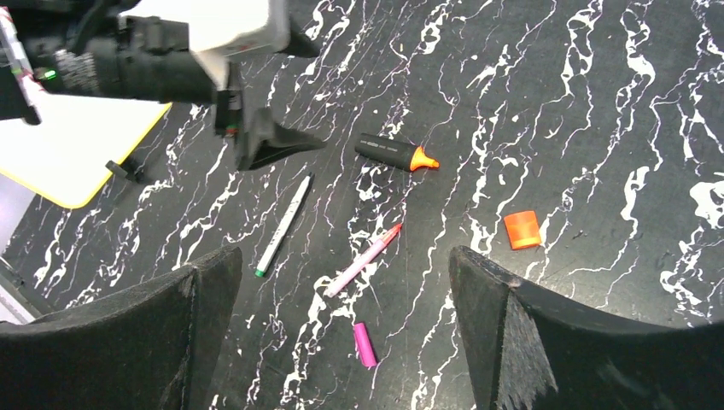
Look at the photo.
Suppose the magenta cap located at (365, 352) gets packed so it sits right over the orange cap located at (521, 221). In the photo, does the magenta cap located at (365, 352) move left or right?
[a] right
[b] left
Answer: [a] right
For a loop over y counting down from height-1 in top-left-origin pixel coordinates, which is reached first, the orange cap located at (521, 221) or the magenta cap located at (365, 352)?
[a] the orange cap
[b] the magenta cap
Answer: [b] the magenta cap
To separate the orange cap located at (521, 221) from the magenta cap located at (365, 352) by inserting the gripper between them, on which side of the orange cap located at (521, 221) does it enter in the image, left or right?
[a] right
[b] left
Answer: [b] left
